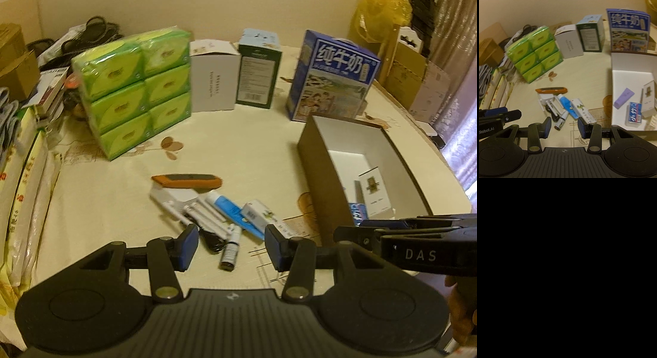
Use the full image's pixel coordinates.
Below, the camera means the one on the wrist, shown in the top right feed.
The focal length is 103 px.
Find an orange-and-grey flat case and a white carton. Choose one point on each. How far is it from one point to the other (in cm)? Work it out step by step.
Orange-and-grey flat case: pixel (551, 89), depth ≈ 46.3 cm
White carton: pixel (649, 98), depth ≈ 26.6 cm
Offset across the image ≈ 35.9 cm
Depth offset = 46.3 − 26.6 = 19.7 cm
Distance = √(offset across the image² + depth offset²) = √(35.9² + 19.7²) = 40.9 cm
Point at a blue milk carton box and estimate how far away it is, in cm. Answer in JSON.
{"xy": [628, 30], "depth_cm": 35.8}
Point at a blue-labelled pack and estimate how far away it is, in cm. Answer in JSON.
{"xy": [634, 113], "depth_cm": 28.8}
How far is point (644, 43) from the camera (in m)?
0.371
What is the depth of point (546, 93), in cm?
46.1
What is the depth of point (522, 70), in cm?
54.4
